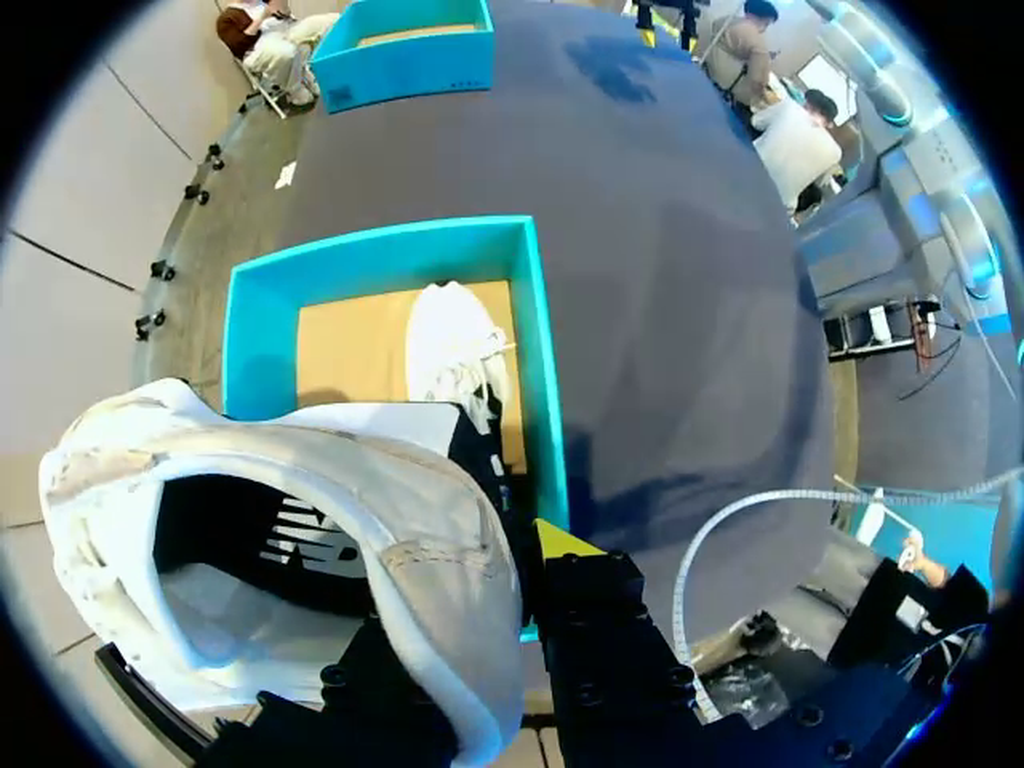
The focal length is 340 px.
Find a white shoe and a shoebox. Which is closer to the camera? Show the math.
White shoe: at (456, 348), depth ≈ 30.7 cm
Shoebox: at (317, 311), depth ≈ 37.2 cm
Comparison: 30.7 < 37.2
Closer: white shoe
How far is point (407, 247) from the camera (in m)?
0.283
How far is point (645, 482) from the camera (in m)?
0.404
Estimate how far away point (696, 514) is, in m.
0.408
